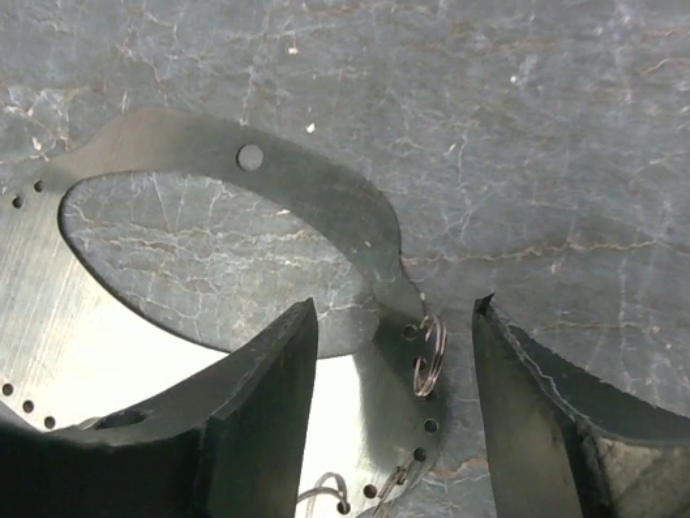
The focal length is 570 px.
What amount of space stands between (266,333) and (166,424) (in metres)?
0.05

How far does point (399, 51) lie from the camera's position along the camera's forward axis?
17.2cm

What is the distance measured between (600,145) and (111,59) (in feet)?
0.53

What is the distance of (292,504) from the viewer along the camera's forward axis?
0.385 ft

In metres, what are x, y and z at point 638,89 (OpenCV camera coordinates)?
(0.085, -0.049, 0.155)

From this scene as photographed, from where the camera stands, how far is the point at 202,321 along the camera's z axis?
7.31 inches

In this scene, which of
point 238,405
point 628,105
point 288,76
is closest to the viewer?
point 238,405

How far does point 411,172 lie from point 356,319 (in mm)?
48

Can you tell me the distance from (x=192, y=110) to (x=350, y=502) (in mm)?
134

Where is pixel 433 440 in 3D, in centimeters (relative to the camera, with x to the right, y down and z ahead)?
(2.7, 5.4, 16.7)

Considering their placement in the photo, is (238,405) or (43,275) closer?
(238,405)

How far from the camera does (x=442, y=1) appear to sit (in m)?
0.17

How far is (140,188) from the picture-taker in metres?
0.19

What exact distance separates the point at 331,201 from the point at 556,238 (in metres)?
0.07

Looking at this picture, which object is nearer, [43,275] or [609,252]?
[609,252]

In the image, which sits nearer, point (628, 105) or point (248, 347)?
point (248, 347)

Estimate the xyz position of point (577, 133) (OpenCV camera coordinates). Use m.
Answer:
(0.068, -0.037, 0.159)

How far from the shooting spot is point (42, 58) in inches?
7.97

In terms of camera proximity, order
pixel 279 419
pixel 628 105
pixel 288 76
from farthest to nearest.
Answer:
pixel 288 76 → pixel 628 105 → pixel 279 419

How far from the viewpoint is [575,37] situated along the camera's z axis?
6.28 inches

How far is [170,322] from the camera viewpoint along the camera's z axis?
18.8cm

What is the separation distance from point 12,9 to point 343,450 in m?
0.19

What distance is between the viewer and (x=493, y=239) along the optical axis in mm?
164
